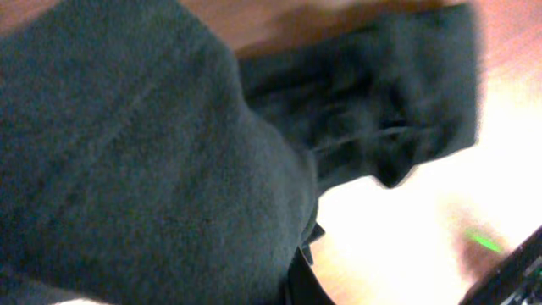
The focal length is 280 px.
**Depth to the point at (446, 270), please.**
roughly 0.354 metres

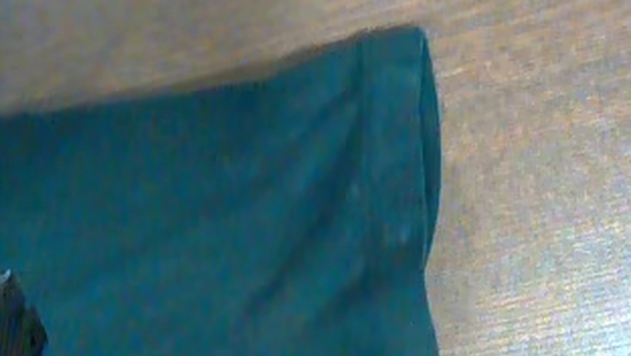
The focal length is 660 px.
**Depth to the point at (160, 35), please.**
roughly 0.276 metres

